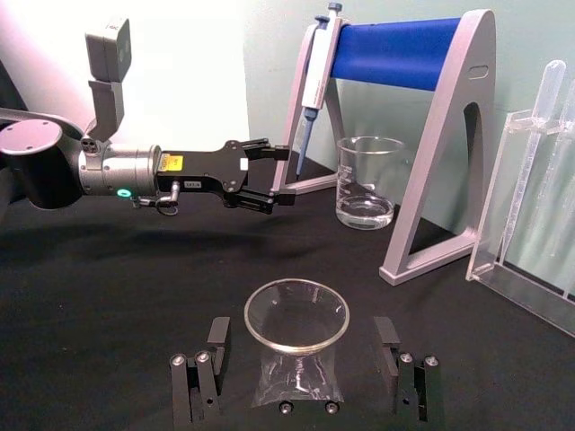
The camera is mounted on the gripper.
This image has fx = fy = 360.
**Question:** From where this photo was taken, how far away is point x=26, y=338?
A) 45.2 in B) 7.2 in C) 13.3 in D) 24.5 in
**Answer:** C)

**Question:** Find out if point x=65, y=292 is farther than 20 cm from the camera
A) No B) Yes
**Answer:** B)

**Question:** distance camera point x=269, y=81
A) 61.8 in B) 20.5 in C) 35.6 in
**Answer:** C)

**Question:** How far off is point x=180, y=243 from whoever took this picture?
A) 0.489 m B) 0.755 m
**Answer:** A)

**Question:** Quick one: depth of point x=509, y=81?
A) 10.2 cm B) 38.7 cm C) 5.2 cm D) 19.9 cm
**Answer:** B)

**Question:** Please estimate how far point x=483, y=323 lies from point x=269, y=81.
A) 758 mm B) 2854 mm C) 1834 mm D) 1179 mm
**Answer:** A)

